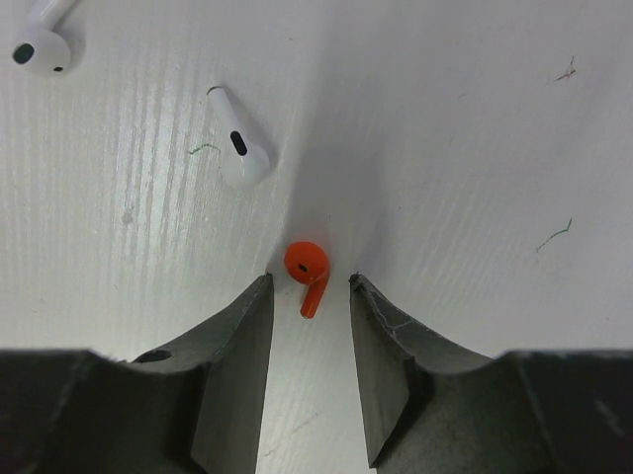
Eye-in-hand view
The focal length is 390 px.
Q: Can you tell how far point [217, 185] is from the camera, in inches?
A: 5.4
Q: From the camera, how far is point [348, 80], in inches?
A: 4.9
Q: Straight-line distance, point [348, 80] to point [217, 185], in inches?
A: 2.3
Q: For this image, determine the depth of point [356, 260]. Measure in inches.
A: 5.9
